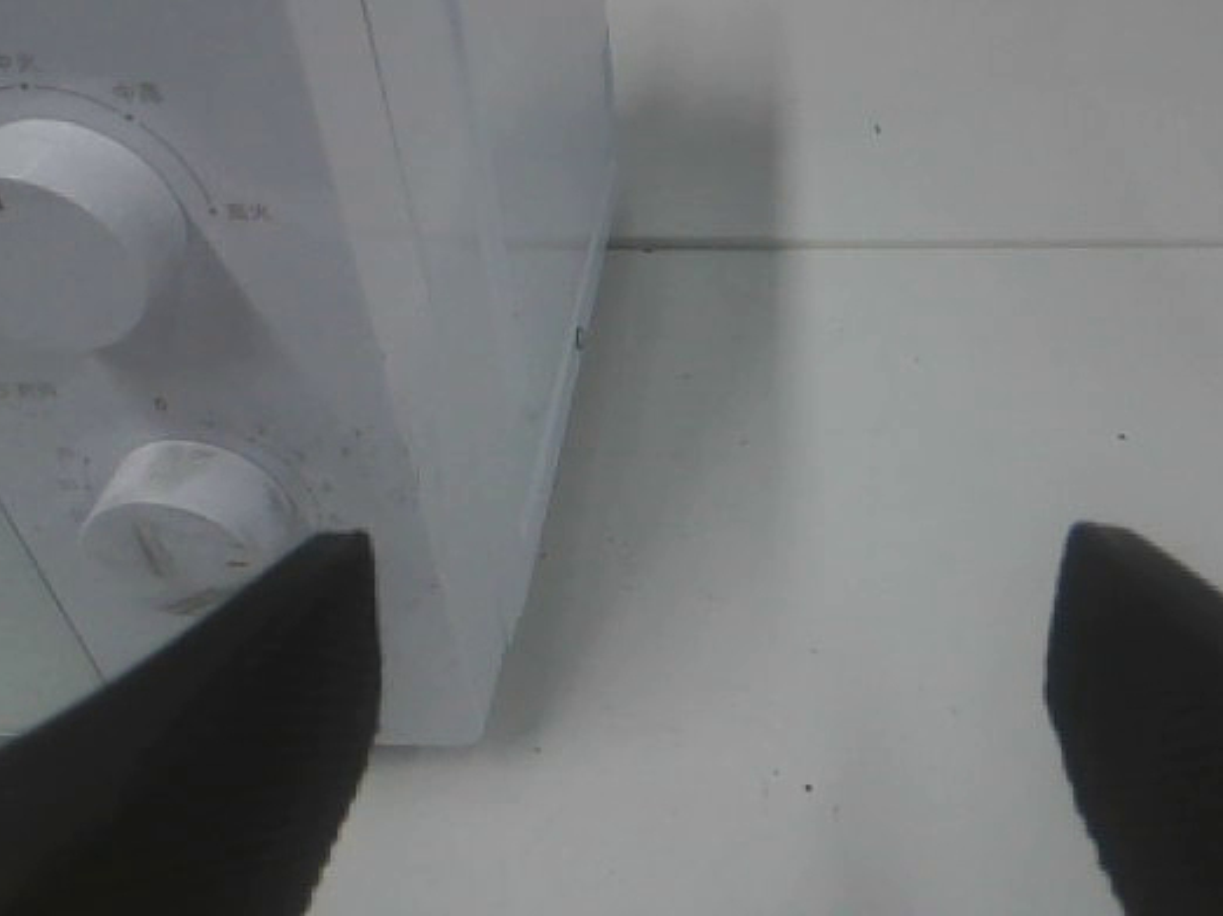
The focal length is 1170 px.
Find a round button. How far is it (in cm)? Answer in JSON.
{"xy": [73, 230], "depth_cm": 18.9}
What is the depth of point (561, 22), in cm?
40.0
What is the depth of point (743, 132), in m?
0.604
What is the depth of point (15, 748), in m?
0.078
